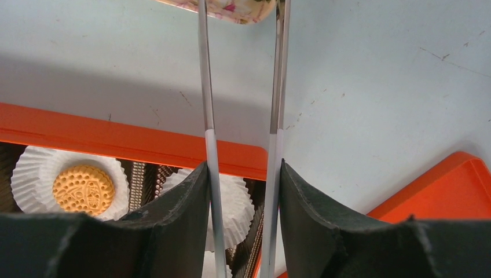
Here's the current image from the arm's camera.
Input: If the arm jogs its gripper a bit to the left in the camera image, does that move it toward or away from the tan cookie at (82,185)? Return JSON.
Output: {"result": "toward"}
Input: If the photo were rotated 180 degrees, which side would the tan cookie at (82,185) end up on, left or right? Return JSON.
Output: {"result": "right"}
